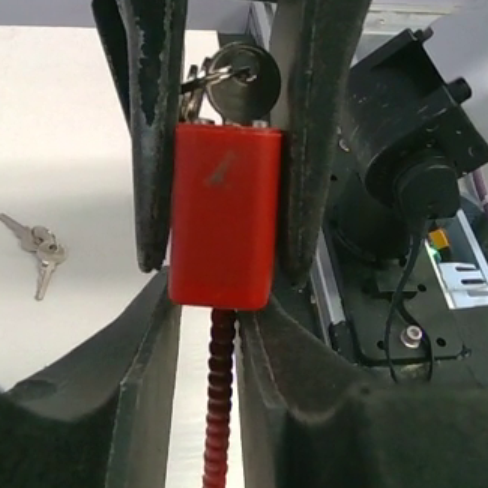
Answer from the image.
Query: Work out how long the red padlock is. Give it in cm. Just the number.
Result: 3.0
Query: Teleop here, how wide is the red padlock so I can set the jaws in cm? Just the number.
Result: 1.7
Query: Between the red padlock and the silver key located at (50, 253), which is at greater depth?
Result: silver key
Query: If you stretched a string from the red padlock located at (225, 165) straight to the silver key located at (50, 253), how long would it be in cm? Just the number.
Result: 32.5
